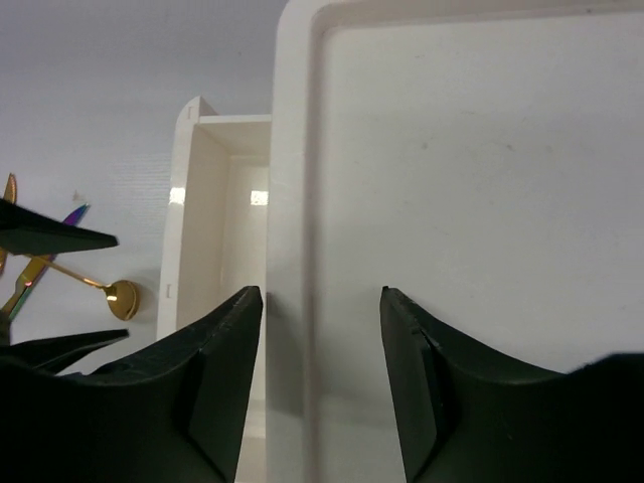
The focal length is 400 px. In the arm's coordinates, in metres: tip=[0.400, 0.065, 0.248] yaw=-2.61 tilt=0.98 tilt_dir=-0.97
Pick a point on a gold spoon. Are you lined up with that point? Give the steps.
Gold spoon: at (122, 294)
Going straight down, the gripper lands at: (318, 295)
Offset right in the picture ≈ -0.232 m
Offset up in the picture ≈ -0.002 m
Picture right, in the arm's axes = (cos(yaw), sin(yaw)) = (cos(-2.61), sin(-2.61)) = (-0.862, -0.507)
Picture up, in the arm's axes = (-sin(yaw), cos(yaw)) = (0.507, -0.862)
Move = offset right · picture right + offset up · picture up = -0.232 · (-0.862, -0.507) + (-0.002) · (0.507, -0.862) = (0.199, 0.119) m
Goal = tip + move = (0.400, 0.065) + (0.199, 0.119) = (0.599, 0.184) m
Length of the move = √(0.199² + 0.119²) = 0.232 m
Lined up (within 0.02 m)? 0.232 ≥ 0.02, so no
